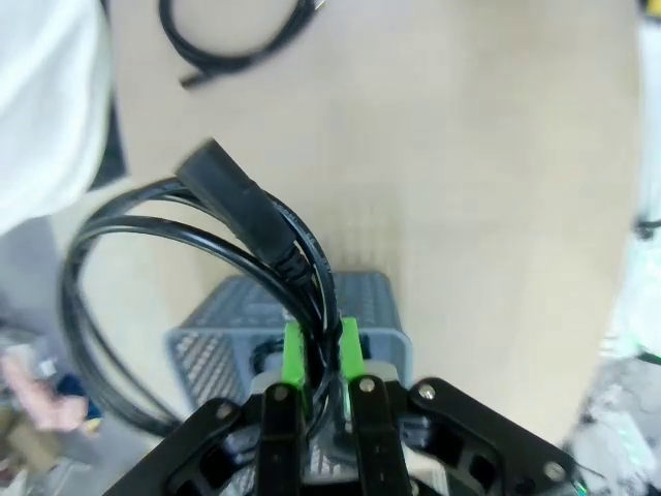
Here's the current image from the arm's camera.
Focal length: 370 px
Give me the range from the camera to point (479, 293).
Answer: 41.1 cm
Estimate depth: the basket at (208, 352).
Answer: 39.7 cm
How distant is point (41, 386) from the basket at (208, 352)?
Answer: 231.1 cm
